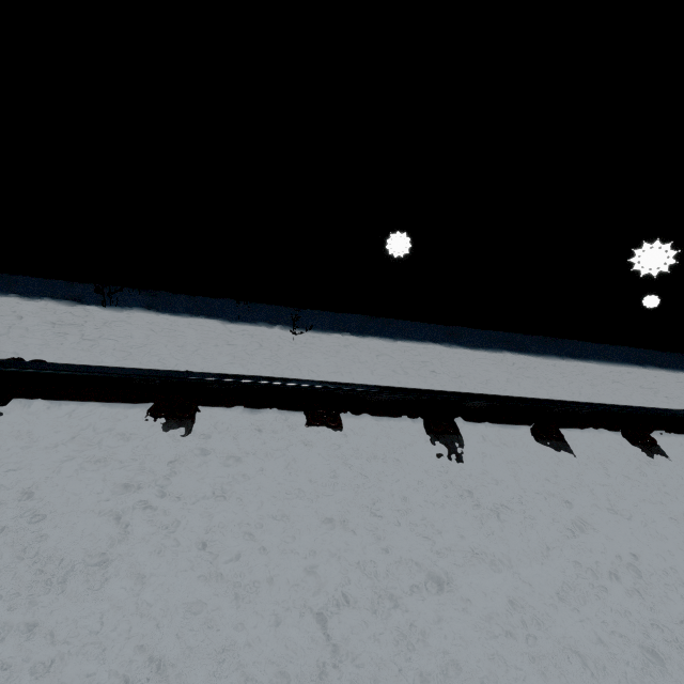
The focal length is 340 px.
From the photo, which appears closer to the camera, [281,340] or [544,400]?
[544,400]

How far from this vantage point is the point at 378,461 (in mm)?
2072

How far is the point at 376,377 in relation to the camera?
2.73 meters

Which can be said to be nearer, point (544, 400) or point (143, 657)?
point (143, 657)

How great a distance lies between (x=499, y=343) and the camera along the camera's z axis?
4062mm

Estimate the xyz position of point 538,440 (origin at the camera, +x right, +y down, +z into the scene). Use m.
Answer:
(1.41, 0.71, 2.47)

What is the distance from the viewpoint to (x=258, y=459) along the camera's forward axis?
1.92 metres

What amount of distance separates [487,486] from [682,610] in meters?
0.96

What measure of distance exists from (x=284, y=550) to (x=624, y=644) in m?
1.50

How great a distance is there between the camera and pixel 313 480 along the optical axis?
1.88 m

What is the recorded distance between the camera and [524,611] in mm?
1506

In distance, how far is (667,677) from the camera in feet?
4.56

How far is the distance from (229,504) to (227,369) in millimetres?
1061

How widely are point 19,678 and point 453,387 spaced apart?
8.88 feet

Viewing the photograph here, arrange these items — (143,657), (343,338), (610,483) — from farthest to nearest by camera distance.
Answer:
(343,338) > (610,483) > (143,657)

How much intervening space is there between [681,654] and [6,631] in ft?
8.61

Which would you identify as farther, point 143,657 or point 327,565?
point 327,565

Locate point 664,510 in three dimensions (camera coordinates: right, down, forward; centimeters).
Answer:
(203, 106, 215)

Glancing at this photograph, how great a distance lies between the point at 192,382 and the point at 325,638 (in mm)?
1459

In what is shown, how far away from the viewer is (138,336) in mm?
2660

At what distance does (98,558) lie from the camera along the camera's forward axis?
4.51ft

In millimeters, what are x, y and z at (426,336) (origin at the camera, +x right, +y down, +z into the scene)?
(958, -66, 3857)

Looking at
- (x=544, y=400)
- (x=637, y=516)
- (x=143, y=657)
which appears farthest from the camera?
(x=544, y=400)
